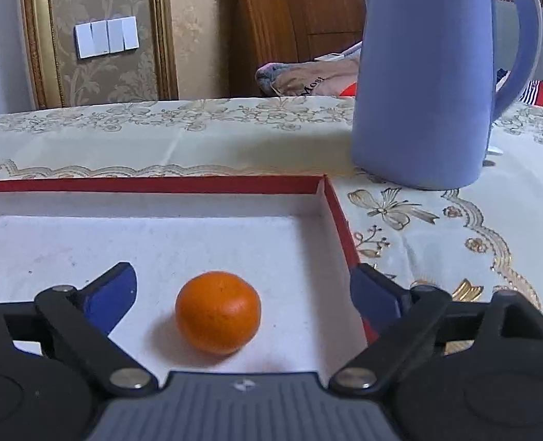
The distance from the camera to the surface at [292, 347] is 200 mm.
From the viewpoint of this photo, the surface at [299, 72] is 1076 mm away.
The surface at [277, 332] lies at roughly 209 mm from the camera.
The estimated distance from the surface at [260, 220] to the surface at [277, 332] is 110 mm.
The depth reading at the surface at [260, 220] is 298 mm.
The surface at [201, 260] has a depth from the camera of 258 mm.
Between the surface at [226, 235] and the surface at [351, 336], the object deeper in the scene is the surface at [226, 235].
